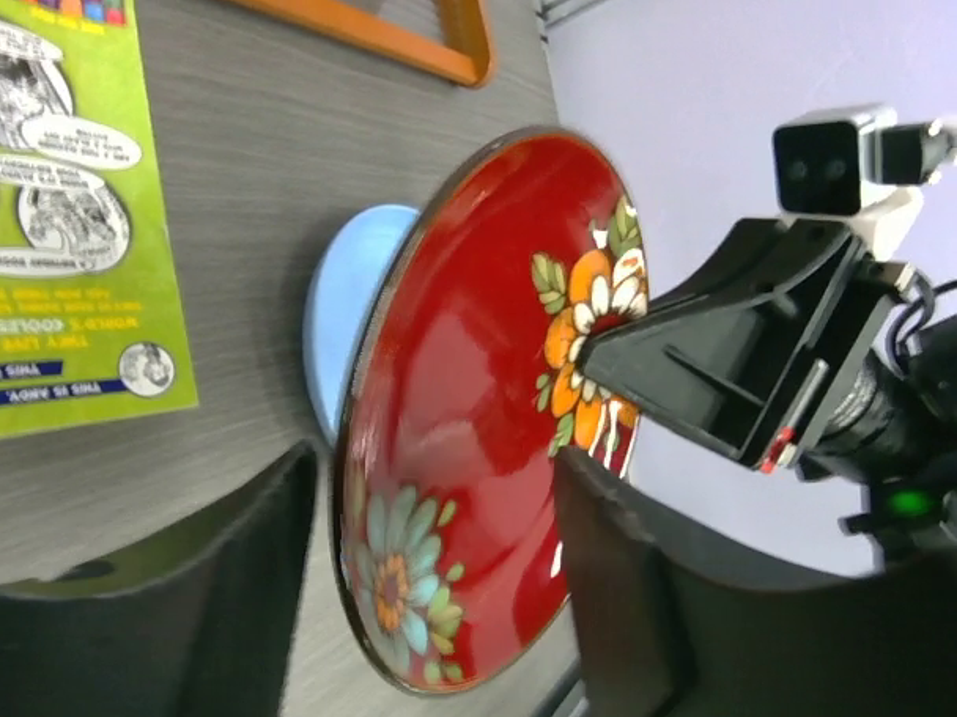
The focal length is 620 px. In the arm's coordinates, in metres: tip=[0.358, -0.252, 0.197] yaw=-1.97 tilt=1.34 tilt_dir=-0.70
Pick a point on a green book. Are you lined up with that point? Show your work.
Green book: at (66, 316)
Going straight down, the gripper lands at: (427, 456)
Gap right in the picture ≈ -0.036 m
Gap up in the picture ≈ 0.065 m
Picture right, in the arm's axes = (cos(yaw), sin(yaw)) = (cos(-1.97), sin(-1.97)) = (-0.389, -0.921)
Picture up, in the arm's axes = (-sin(yaw), cos(yaw)) = (0.921, -0.389)
Move = gap right × picture right + gap up × picture up = -0.036 × (-0.389, -0.921) + 0.065 × (0.921, -0.389) = (0.074, 0.008) m
Target = tip + move = (0.358, -0.252) + (0.074, 0.008) = (0.432, -0.244) m
Length of the move = √(0.074² + 0.008²) = 0.074 m
Lined up (within 0.02 m)? 0.074 ≥ 0.02, so no
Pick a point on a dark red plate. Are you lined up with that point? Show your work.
Dark red plate: at (521, 261)
Going straight down, the gripper lands at: (427, 456)
Gap right in the picture ≈ 0.019 m
Gap up in the picture ≈ 0.056 m
Picture right, in the arm's axes = (cos(yaw), sin(yaw)) = (cos(-1.97), sin(-1.97)) = (-0.389, -0.921)
Picture up, in the arm's axes = (-sin(yaw), cos(yaw)) = (0.921, -0.389)
Move = gap right × picture right + gap up × picture up = 0.019 × (-0.389, -0.921) + 0.056 × (0.921, -0.389) = (0.044, -0.039) m
Target = tip + move = (0.358, -0.252) + (0.044, -0.039) = (0.402, -0.291) m
Length of the move = √(0.044² + (-0.039)²) = 0.059 m
Lined up (within 0.02 m)? 0.059 ≥ 0.02, so no
